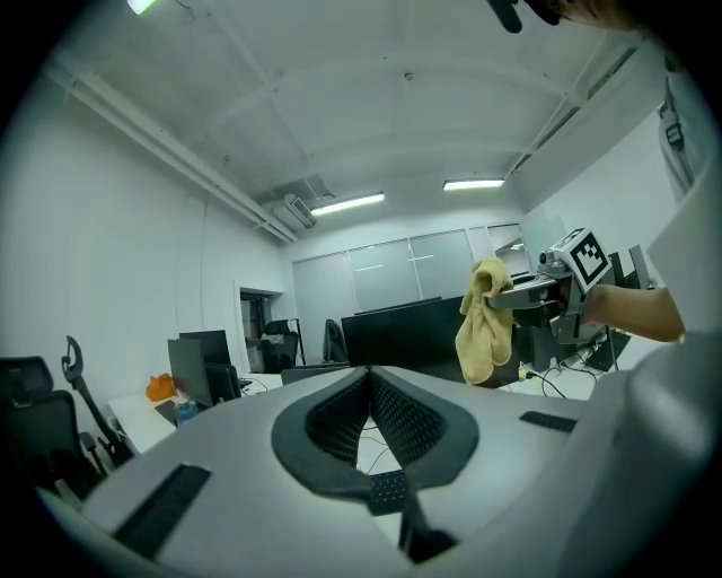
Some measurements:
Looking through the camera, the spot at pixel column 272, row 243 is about 3079 mm away.
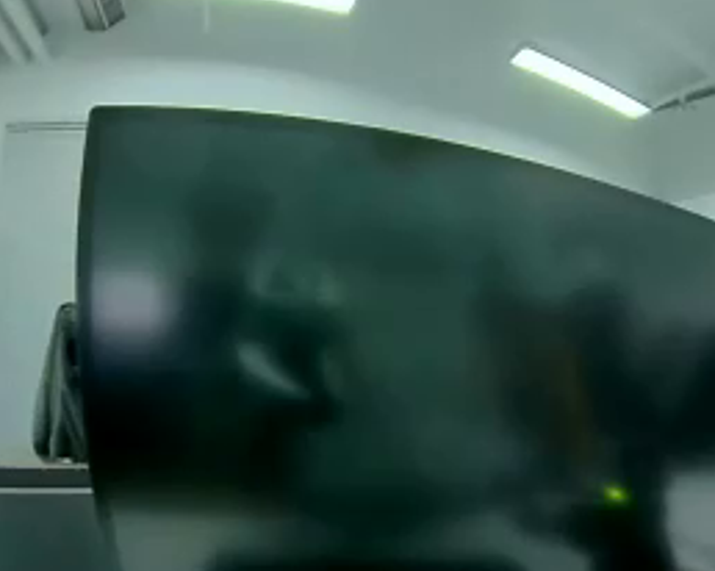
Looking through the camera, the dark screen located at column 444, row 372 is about 202 mm away.
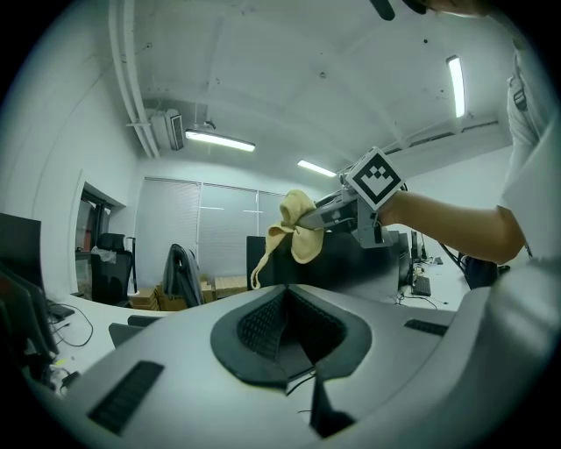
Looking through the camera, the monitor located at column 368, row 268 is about 370 mm away.
